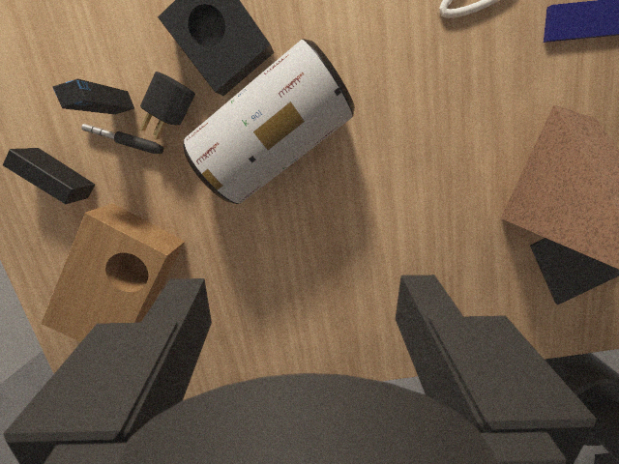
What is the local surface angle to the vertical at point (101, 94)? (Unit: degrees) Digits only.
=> 0
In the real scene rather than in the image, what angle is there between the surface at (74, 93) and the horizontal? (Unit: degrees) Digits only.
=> 0
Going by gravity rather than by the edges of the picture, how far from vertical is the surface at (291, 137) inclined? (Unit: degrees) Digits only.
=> 57
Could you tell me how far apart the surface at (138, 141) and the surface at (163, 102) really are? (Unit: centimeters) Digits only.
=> 5.2
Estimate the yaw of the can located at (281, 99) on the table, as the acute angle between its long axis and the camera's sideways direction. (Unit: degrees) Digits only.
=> 37
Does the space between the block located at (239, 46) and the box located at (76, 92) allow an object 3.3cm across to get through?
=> Yes.
